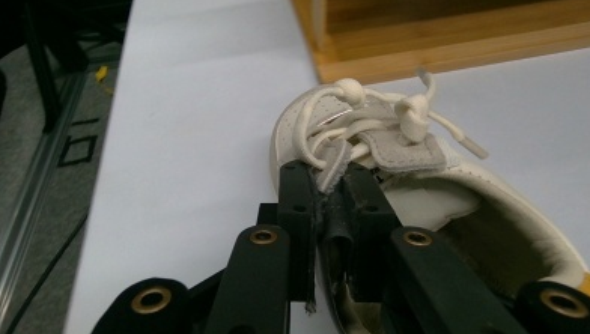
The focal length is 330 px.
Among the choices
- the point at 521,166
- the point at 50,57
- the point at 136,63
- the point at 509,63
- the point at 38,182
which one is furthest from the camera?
the point at 50,57

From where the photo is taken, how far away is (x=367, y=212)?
0.08m

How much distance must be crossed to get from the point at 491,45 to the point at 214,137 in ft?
0.74

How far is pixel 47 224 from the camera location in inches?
37.10

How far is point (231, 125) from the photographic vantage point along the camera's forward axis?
0.23 metres

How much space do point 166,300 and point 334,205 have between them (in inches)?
2.06

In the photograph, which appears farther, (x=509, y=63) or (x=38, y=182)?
(x=38, y=182)

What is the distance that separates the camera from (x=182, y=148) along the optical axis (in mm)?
222

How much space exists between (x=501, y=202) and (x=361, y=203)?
59mm

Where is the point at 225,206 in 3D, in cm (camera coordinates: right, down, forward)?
(-4.1, 2.4, 19.3)

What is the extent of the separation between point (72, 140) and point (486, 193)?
4.339 feet

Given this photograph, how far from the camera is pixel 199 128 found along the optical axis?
23.2 centimetres

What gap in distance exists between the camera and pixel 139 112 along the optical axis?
0.811ft

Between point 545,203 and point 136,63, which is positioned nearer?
point 545,203

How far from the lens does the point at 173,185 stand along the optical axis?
0.20 m

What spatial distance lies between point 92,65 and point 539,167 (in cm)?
159.8

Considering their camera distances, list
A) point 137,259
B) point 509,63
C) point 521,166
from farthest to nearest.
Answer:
point 509,63
point 521,166
point 137,259

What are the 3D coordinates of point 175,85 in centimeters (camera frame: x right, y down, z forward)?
(-9.6, -6.6, 26.4)

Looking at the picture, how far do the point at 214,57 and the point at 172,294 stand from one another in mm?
253

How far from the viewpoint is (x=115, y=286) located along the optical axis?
16.9 cm

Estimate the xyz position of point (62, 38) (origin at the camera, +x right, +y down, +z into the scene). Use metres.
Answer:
(-0.873, -0.483, 1.223)

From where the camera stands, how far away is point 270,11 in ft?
1.05

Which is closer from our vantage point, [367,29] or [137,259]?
[137,259]
